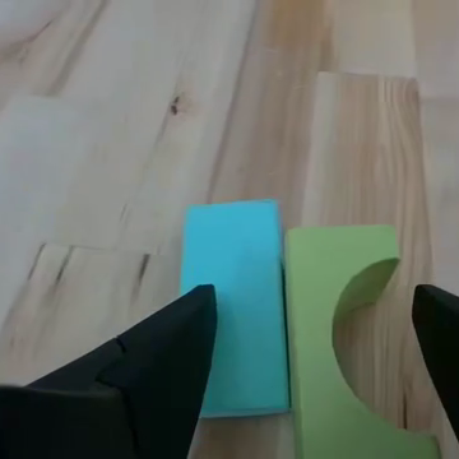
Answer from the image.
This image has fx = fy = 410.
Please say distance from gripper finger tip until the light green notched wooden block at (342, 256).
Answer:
About 16mm.
